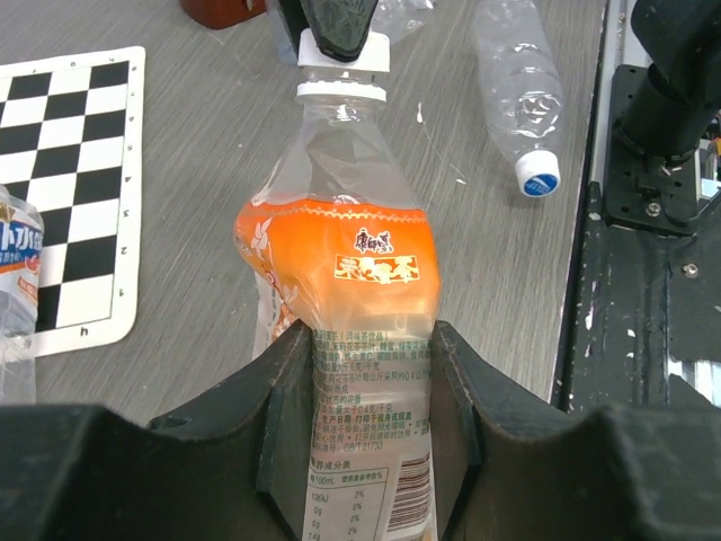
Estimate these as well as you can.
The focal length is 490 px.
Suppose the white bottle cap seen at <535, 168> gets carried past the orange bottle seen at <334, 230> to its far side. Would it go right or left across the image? left
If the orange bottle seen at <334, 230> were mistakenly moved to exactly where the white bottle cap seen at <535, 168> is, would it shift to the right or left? right
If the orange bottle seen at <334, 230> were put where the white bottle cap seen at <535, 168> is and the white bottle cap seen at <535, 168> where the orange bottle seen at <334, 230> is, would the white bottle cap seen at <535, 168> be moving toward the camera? yes
